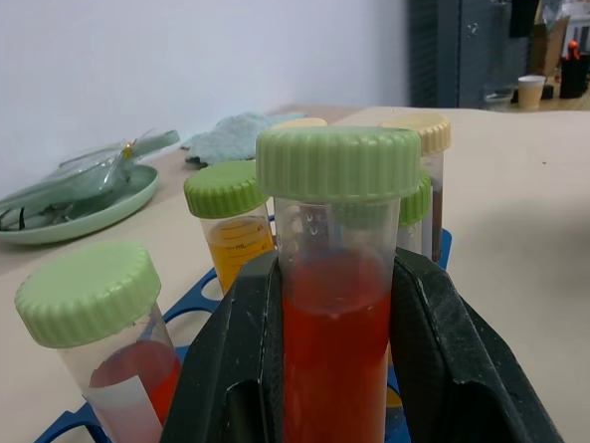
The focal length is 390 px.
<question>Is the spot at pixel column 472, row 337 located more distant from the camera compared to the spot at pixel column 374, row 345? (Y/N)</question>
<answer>N.</answer>
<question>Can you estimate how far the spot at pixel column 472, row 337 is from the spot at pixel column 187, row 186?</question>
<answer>Approximately 121mm.</answer>
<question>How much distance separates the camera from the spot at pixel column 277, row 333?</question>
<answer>73mm.</answer>
